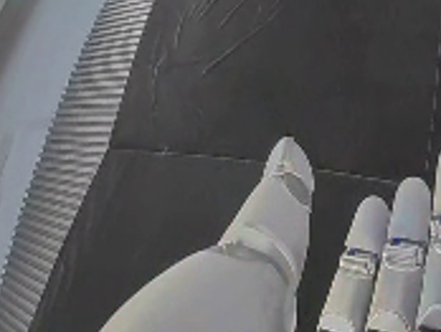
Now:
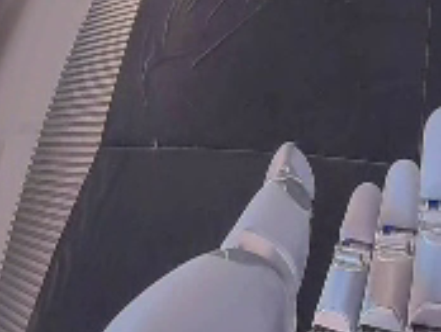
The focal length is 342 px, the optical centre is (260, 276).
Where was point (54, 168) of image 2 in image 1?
[62, 166]
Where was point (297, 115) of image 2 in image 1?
[307, 128]
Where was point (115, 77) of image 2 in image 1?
[125, 79]
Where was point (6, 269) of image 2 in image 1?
[11, 265]
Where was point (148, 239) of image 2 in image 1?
[154, 244]
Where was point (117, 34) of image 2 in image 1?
[128, 36]
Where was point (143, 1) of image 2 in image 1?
[155, 4]
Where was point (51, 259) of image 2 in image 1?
[57, 258]
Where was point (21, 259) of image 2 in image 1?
[27, 256]
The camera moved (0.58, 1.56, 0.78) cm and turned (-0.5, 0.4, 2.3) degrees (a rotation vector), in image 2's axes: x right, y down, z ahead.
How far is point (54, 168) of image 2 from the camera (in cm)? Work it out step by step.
Same point in image 1: (62, 166)
Lens distortion: too large to triangulate
Depth ≈ 124.9 cm
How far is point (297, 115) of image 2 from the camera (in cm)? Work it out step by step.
Same point in image 1: (307, 128)
Lens distortion: too large to triangulate
Depth ≈ 83.7 cm
